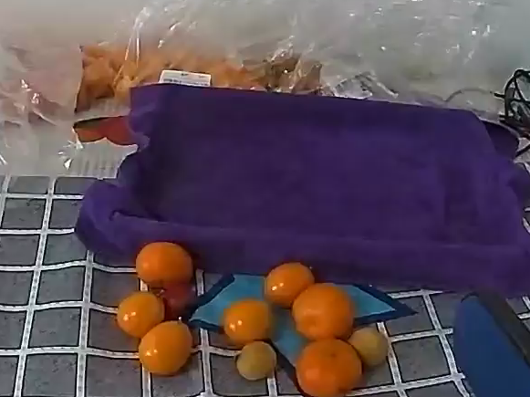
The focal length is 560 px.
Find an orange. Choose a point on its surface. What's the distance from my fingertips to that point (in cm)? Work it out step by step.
Where the fingertips would meet: pixel (221, 278), depth: about 13.1 cm
Orange: pixel (319, 311), depth: about 35.0 cm
Forward = object depth - fingertip depth = 35.0 - 13.1 = 21.9 cm
Right of the fingertips: about 6.4 cm
Down from the fingertips: about 8.2 cm
Straight-line distance = sqrt(forward^2 + right^2 + down^2) = sqrt(21.9^2 + 6.4^2 + 8.2^2) = 24.2 cm
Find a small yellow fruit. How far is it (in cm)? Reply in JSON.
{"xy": [258, 360], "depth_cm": 33.2}
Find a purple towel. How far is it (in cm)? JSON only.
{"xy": [369, 192], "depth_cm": 49.1}
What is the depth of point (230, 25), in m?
0.626
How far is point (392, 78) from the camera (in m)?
0.601
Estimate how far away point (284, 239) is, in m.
0.398
